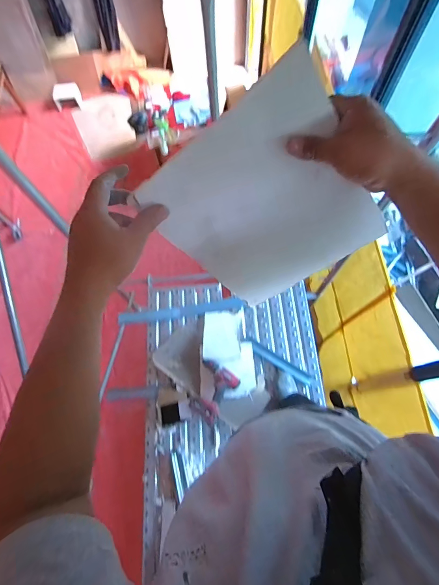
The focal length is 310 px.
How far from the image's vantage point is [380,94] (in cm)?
179.0

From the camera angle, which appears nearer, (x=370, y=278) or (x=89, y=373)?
(x=89, y=373)

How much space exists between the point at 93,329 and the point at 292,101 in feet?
1.02

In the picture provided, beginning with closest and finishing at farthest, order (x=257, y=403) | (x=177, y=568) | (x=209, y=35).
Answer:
(x=177, y=568) → (x=209, y=35) → (x=257, y=403)

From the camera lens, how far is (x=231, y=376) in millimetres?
1333

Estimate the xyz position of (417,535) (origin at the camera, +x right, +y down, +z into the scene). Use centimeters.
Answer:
(12.5, 15.4, 19.8)

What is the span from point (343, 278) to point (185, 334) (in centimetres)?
144.9

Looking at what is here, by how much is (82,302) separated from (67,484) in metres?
0.19

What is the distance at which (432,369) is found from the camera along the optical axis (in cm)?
142.0

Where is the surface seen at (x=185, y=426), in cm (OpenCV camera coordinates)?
(-15.1, 58.8, 136.2)

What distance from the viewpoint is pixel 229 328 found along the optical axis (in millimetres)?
1464

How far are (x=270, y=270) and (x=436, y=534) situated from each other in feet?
1.07

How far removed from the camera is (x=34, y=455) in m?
0.32

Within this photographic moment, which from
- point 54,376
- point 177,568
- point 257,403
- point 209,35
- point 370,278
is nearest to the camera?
point 177,568

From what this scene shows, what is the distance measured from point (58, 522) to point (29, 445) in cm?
9.8

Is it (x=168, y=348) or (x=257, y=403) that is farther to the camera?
(x=168, y=348)

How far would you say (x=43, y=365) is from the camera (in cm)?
34.0

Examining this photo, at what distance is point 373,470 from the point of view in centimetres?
25.4

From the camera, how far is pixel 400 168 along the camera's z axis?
307mm

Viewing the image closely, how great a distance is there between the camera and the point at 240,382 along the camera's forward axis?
133.6 centimetres

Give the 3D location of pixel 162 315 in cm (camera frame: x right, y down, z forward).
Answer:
(-27.9, 11.3, 153.0)

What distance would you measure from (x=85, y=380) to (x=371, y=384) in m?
2.11
